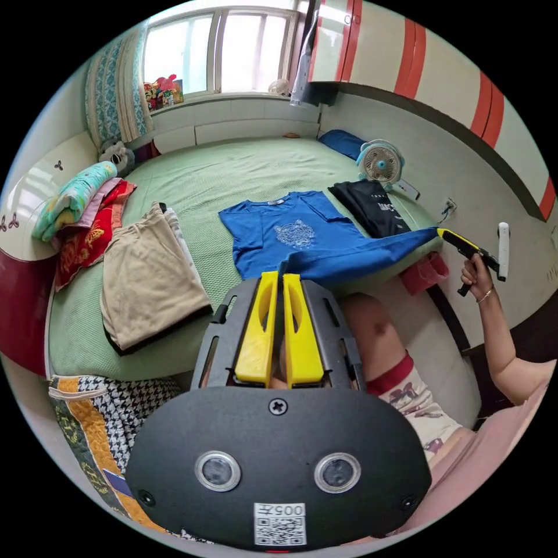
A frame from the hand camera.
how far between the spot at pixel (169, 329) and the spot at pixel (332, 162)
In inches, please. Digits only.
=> 52.4
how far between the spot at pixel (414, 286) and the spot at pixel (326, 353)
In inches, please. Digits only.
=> 48.8
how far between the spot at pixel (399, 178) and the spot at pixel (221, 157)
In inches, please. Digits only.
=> 44.8
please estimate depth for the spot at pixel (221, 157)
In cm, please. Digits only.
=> 87.1
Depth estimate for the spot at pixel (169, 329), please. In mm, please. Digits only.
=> 336
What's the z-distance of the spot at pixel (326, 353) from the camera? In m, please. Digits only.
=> 0.071
